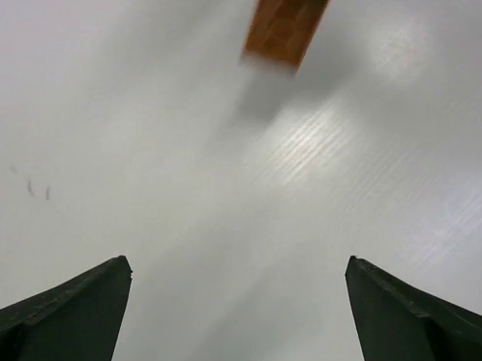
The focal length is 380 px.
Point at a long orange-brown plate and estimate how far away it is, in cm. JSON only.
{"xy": [286, 15], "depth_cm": 18.3}
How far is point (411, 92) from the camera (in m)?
0.313
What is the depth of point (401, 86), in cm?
31.3
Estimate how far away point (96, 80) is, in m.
0.322
